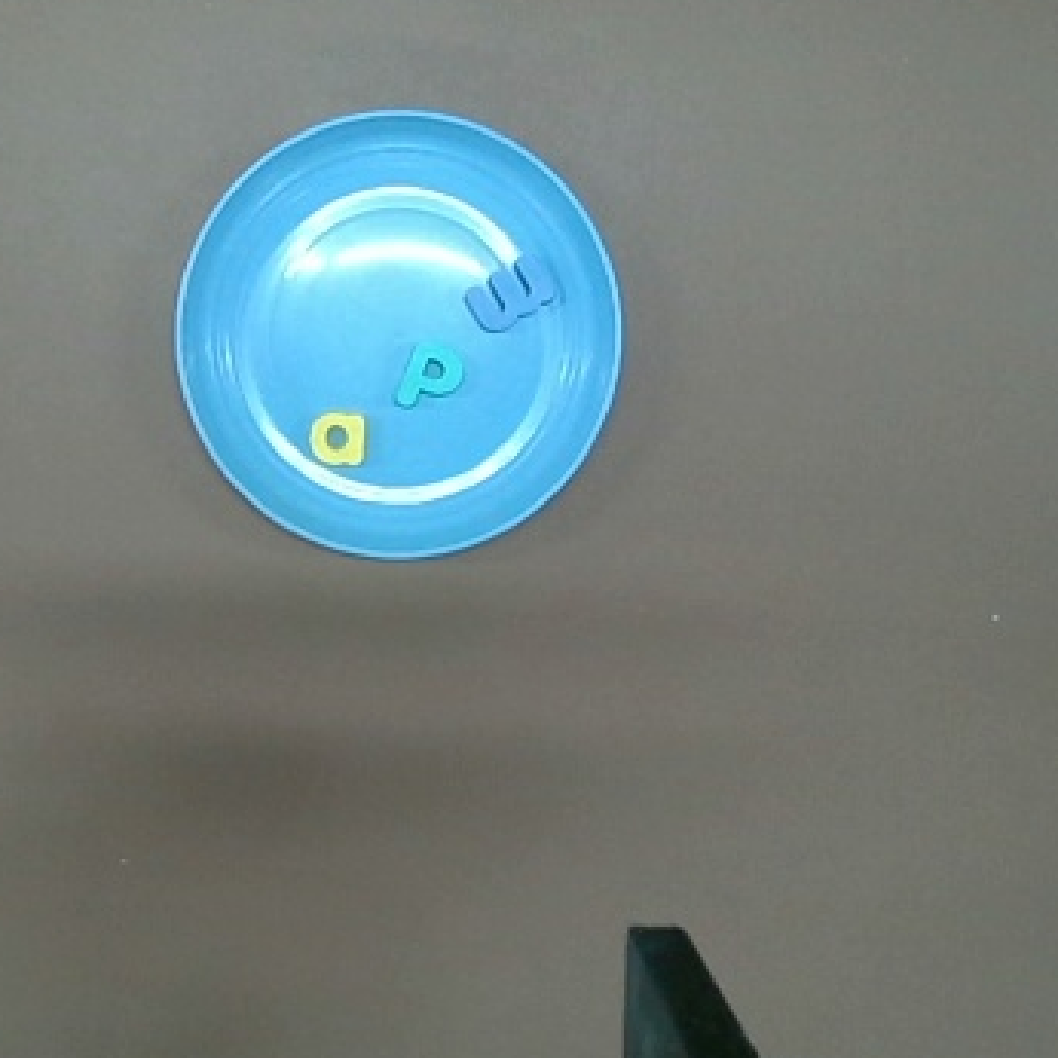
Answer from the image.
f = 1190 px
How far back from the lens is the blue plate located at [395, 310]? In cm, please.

54 centimeters

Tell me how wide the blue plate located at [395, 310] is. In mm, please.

196 millimeters

